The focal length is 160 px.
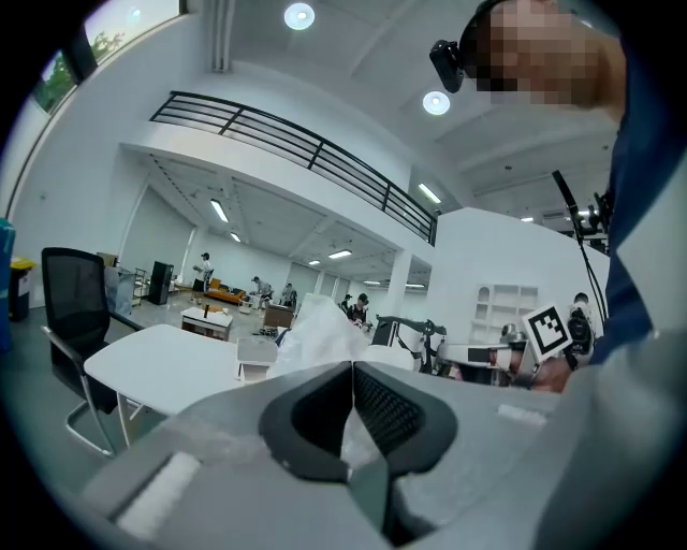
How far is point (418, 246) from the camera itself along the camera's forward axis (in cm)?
307.8

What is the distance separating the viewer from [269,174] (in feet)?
5.835

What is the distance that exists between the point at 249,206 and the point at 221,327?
2699 mm

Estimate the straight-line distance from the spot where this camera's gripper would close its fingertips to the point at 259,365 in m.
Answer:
0.599

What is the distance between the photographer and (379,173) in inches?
106.80

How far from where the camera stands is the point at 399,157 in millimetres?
3204

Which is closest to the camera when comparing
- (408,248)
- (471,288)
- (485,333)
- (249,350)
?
(249,350)

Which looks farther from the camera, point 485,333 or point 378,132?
point 378,132

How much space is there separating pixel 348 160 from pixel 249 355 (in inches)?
123.33

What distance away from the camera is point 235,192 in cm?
248.1

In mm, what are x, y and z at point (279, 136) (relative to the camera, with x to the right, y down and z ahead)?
(-1065, -2208, 1911)

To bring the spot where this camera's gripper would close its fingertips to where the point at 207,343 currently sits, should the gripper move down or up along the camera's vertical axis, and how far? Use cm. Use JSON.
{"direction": "down", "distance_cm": 28.1}

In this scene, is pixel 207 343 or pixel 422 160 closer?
pixel 207 343

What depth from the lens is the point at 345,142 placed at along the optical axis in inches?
100.67

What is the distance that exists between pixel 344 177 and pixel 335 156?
15.91 inches

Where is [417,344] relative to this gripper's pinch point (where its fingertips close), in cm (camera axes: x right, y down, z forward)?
(89.4, 80.2, 184.8)

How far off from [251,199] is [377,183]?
8.002 ft

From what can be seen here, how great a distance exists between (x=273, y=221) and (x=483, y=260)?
450.1 cm

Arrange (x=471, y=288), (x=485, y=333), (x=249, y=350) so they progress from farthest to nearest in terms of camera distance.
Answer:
(x=471, y=288) > (x=485, y=333) > (x=249, y=350)

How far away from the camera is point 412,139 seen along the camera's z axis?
9.617 feet

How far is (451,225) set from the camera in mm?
3070

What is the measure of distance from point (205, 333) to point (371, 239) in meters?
3.233

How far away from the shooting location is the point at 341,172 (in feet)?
8.124

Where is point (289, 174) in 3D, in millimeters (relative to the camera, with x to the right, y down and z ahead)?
(-801, -1421, 1893)

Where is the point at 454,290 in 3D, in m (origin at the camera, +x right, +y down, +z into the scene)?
(1.958, 0.206, 2.677)

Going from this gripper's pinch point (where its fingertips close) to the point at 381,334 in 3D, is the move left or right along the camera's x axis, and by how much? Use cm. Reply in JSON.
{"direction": "right", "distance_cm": 47.3}
